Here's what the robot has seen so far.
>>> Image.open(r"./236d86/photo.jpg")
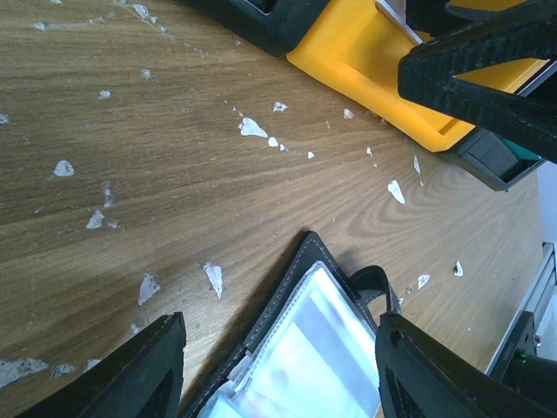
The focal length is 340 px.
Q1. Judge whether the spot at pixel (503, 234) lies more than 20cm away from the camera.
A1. Yes

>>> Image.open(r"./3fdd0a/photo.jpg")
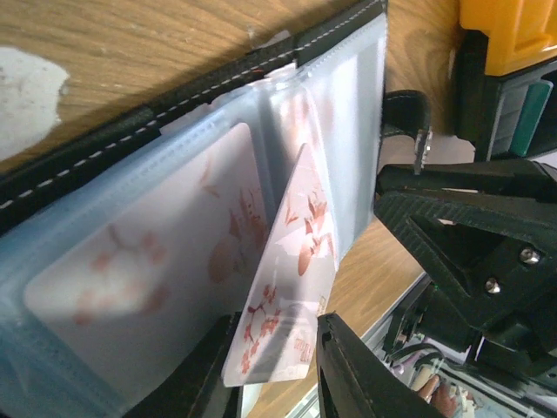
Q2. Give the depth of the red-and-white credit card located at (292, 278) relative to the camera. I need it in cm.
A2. 9.7

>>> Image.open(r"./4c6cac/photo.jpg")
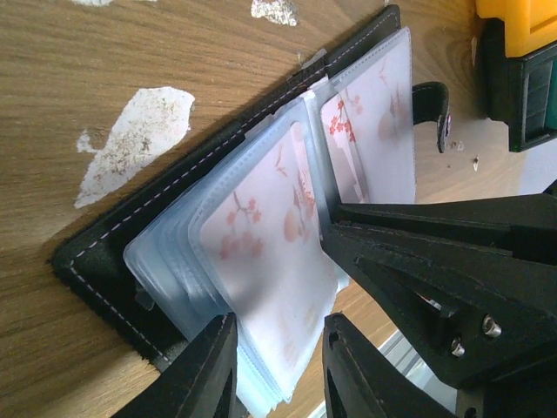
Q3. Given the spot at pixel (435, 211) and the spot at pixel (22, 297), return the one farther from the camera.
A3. spot at pixel (435, 211)

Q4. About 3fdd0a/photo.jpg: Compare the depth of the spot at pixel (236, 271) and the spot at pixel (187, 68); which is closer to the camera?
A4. spot at pixel (187, 68)

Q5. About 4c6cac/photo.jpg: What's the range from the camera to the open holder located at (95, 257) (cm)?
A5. 7.6

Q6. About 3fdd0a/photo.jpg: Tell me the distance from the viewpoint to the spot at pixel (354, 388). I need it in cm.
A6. 5.8

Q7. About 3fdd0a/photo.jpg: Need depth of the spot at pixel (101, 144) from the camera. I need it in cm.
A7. 6.0

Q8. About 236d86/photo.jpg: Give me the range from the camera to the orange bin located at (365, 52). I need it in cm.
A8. 12.8

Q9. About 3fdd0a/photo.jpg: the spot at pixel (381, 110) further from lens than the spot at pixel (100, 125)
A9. Yes

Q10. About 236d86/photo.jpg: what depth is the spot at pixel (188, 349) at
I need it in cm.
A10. 11.5

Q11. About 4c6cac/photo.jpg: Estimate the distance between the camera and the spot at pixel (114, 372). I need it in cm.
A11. 9.0

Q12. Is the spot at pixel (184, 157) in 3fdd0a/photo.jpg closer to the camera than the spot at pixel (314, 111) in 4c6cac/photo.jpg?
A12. Yes

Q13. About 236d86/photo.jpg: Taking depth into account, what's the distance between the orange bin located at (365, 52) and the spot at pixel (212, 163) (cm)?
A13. 7.1

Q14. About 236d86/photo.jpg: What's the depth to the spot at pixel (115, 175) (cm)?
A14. 10.0

